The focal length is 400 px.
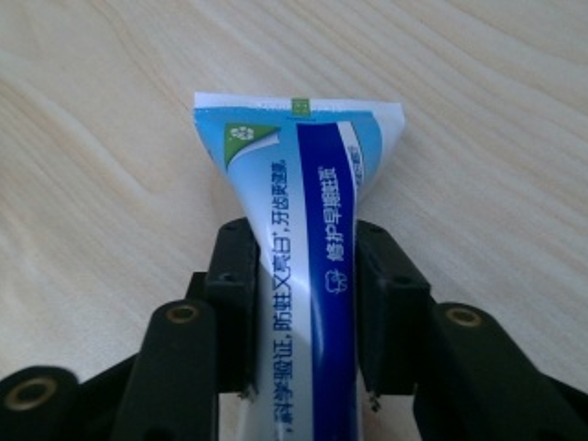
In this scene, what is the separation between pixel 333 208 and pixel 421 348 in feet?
0.10

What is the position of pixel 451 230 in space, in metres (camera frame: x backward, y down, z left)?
(-0.127, 0.003, -0.048)

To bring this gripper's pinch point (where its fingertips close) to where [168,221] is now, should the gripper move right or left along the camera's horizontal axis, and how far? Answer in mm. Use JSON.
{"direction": "left", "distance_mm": 40}

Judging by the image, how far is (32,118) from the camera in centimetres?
13.3

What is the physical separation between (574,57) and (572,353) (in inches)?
3.87

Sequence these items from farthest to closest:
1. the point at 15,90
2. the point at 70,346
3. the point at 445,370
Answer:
the point at 15,90
the point at 70,346
the point at 445,370

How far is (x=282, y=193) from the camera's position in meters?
0.09

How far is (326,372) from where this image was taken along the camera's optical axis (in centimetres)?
7.7

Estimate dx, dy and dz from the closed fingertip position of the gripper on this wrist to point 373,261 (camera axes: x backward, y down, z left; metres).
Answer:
(0.033, 0.000, -0.016)

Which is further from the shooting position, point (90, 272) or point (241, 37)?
point (241, 37)

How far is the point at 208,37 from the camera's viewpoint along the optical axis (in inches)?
5.64

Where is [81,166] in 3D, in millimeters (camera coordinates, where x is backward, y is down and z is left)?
(-129, -18, 72)

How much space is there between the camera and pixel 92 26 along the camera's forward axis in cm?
14.3

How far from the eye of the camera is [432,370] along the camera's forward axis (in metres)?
0.07

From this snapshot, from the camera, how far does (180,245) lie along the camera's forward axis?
0.404 ft

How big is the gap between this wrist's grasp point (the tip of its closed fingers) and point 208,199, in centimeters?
3.4

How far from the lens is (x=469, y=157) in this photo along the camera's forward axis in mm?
134

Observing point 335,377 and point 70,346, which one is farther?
point 70,346

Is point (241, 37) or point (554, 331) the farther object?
point (241, 37)

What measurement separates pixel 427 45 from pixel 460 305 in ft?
0.35

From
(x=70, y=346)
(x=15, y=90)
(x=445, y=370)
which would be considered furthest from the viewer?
(x=15, y=90)

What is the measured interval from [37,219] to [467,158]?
0.14 m

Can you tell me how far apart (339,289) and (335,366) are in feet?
0.05

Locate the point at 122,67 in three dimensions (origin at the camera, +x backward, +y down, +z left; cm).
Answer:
(-13.9, -5.6, 6.2)

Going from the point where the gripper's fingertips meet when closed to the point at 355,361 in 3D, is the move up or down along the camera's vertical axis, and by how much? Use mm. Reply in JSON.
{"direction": "down", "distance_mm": 20}

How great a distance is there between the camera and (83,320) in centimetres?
11.6

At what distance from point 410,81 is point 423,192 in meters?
0.04
